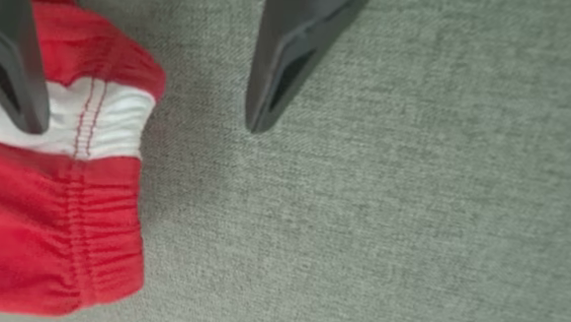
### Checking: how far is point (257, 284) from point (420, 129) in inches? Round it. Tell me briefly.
About 3 inches.

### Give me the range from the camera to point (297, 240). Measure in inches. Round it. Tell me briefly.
Depth: 7 inches.

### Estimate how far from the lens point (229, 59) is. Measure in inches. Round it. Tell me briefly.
5 inches, roughly.

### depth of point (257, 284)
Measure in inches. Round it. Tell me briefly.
Approximately 7 inches.

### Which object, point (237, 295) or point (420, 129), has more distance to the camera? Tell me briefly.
Point (237, 295), I'd say.

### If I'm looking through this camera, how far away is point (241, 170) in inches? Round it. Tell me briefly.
6 inches from the camera.

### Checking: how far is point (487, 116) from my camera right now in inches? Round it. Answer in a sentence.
Point (487, 116) sits about 5 inches away.

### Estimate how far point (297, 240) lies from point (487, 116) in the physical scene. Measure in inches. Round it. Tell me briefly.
approx 3 inches

